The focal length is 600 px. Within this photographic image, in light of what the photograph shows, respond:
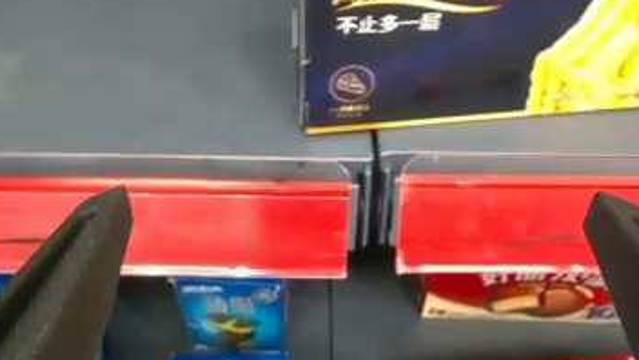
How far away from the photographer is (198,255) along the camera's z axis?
235mm

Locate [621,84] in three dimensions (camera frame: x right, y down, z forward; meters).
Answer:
(0.117, -0.037, 0.235)

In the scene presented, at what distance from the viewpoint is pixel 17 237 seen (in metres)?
0.23

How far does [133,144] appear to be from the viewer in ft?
0.77

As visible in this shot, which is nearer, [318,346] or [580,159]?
[580,159]

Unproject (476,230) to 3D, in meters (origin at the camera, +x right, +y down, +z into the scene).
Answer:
(0.060, 0.019, 0.228)

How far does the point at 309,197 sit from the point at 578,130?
0.362 feet

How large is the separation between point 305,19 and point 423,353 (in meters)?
0.47

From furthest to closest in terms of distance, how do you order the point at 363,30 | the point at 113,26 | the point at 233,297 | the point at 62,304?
the point at 233,297, the point at 113,26, the point at 363,30, the point at 62,304

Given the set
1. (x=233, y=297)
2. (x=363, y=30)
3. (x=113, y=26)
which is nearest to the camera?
(x=363, y=30)

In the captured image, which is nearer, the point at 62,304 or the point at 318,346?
the point at 62,304

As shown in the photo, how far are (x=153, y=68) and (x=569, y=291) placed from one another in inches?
18.93

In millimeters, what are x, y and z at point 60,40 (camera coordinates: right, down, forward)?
(-118, -63, 279)

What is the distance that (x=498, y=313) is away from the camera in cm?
61.6

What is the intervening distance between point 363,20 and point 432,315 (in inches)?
18.69

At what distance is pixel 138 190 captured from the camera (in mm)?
222

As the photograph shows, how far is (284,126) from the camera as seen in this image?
0.24 metres

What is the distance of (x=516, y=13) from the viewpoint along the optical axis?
20.7 centimetres

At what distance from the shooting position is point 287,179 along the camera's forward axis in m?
0.23

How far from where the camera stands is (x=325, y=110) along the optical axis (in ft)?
0.75

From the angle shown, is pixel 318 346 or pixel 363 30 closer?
pixel 363 30

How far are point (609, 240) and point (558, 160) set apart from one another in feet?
0.39
